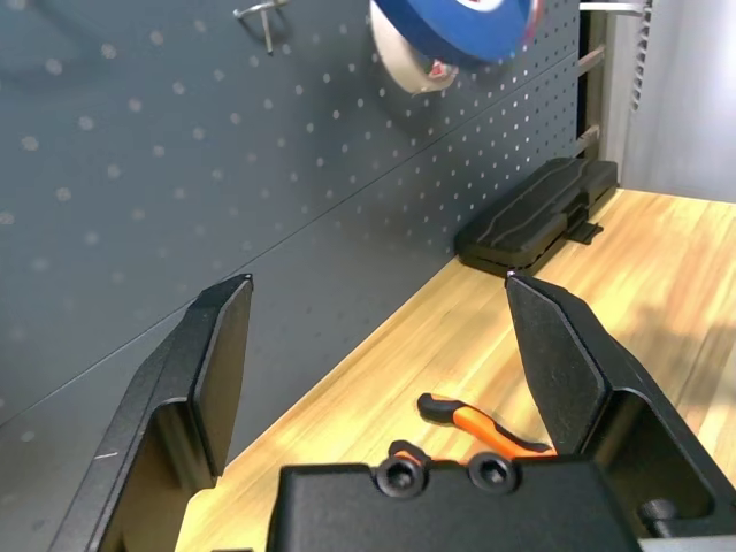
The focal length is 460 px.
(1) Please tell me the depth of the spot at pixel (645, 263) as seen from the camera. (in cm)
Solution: Maybe 41.8 centimetres.
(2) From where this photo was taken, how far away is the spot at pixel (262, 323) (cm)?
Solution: That's 31.4 centimetres.
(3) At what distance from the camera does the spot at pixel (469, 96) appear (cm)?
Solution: I'd say 41.6 centimetres.
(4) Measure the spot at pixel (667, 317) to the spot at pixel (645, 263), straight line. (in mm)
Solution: About 74 millimetres, straight-line.
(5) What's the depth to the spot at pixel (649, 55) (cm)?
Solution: 66.0 centimetres.
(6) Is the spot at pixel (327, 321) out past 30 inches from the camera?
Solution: Nope.
